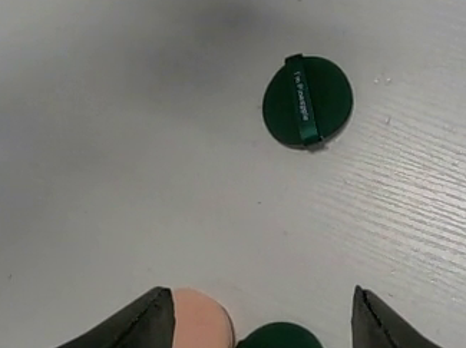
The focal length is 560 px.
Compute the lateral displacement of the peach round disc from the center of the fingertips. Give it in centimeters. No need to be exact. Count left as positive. +4
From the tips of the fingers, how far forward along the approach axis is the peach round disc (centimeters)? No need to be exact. 7
